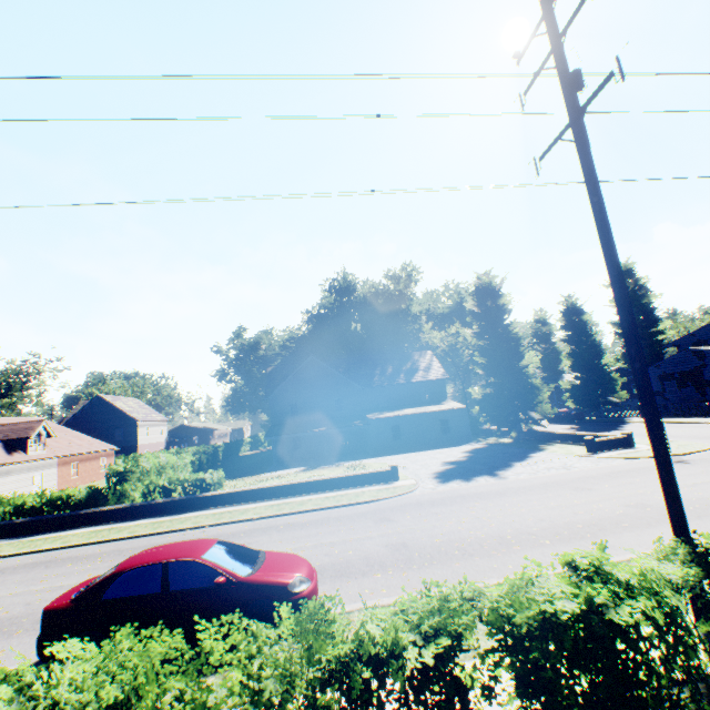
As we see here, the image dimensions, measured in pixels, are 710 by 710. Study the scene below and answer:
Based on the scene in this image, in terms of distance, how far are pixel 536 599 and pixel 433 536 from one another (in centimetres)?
774

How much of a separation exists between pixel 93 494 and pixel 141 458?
2834 millimetres

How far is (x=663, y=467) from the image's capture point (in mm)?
5793

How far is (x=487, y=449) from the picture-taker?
92.3ft

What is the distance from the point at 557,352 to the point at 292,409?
56417 mm

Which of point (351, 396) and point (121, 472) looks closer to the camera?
point (121, 472)

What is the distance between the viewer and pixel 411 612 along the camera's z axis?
158 inches

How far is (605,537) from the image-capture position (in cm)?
934

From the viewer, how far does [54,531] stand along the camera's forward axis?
17.2 m

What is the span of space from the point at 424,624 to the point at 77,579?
40.7 feet

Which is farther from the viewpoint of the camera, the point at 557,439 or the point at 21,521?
the point at 557,439

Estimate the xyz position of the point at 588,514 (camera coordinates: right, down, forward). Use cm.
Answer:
(734, 500, 1116)

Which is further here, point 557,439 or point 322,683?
point 557,439

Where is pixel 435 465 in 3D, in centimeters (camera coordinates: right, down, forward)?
(539, 739, 2378)

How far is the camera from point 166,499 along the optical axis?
1836 centimetres

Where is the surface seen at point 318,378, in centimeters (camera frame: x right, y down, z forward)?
(-409, 270, 4025)

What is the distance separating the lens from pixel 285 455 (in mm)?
38438

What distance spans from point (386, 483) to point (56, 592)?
13.8 m

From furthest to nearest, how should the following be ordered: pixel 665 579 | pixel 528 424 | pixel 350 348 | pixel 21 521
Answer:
pixel 350 348
pixel 528 424
pixel 21 521
pixel 665 579

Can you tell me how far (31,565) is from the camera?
1284 centimetres

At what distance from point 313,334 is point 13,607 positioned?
46.7 meters

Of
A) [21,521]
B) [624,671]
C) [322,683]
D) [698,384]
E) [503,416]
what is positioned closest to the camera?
[322,683]

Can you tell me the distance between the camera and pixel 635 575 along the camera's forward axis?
153 inches
